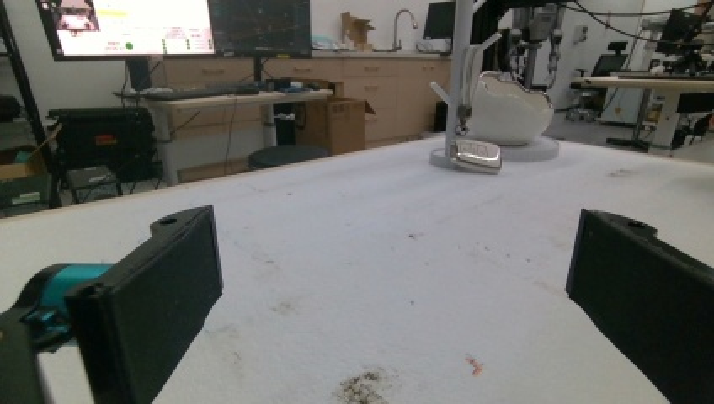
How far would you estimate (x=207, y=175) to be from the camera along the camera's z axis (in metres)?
1.990

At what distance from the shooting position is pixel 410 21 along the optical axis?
3278 millimetres

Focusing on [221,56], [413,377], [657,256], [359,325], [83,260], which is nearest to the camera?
[657,256]

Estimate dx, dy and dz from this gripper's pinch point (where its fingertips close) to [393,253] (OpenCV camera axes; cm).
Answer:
(1.7, 3.1, 16.2)

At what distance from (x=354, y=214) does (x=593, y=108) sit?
4.887 m

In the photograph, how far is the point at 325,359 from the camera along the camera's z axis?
0.176 m

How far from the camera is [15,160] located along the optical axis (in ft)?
6.003

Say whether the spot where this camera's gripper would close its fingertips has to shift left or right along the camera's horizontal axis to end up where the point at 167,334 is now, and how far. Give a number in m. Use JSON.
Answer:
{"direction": "left", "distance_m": 0.045}

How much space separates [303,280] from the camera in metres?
0.240

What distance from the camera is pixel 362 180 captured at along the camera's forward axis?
43.8 centimetres

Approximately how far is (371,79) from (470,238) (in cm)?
283.5

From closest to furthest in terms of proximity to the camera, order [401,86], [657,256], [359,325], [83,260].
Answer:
[657,256] < [359,325] < [83,260] < [401,86]

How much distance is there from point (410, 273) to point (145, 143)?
2429 millimetres

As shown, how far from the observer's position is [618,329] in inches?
3.03

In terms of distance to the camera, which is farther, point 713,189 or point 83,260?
point 713,189

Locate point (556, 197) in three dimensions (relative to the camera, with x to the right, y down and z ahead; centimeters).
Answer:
(21.2, -0.5, 38.7)

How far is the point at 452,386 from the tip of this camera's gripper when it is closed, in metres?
0.095

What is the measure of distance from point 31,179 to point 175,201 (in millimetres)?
1408

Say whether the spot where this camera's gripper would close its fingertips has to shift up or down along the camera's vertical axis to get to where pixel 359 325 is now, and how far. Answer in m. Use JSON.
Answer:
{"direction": "down", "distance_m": 0.060}

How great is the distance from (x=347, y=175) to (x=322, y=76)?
240.7 cm

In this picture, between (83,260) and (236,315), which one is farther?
(83,260)

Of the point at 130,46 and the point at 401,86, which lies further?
the point at 401,86

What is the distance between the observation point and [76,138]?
82.38 inches

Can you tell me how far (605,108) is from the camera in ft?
13.440

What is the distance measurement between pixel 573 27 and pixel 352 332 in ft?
16.884

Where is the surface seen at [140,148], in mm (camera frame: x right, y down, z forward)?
(-1332, -327, 2235)

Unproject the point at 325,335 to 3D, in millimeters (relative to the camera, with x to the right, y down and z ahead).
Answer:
(-16, 70, 192)
